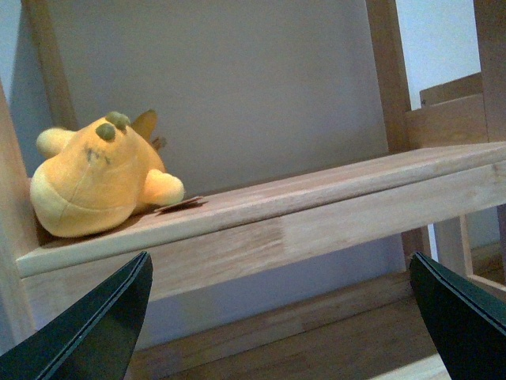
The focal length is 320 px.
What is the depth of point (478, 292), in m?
0.079
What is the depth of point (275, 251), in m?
0.308
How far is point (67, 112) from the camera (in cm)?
53.3
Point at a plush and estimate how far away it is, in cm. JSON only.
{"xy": [103, 174], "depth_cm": 28.6}
